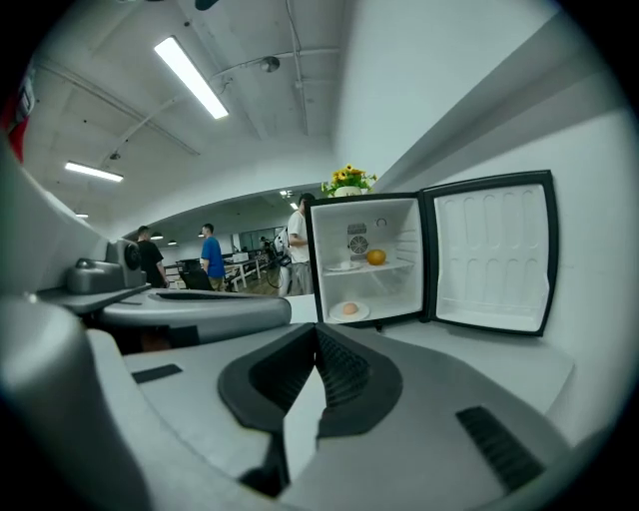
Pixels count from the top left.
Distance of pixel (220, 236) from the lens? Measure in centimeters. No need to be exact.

Roughly 429 centimeters.

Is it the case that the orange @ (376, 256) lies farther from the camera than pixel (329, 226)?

No

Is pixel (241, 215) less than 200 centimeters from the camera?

No

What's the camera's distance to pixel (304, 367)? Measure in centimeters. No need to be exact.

Approximately 9 centimeters.

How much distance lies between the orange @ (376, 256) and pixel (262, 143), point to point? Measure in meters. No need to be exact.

That's roughly 3.21 meters.

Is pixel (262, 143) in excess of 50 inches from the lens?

Yes

